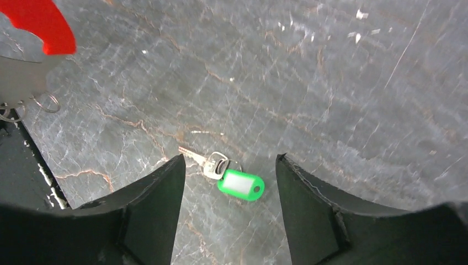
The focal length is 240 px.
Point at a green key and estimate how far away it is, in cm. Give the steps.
Position in the image: (239, 184)
Edge pixels: (222, 178), (262, 191)
Span in pixels = √((262 - 222)² + (191 - 178)²) = 42 px
Physical span ≈ 3.9 cm
Distance = focal length × physical span / span in pixels = 240 × 3.9 / 42 = 22.3 cm
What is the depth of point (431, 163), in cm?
20.0
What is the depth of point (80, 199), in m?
0.244
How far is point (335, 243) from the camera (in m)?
0.063
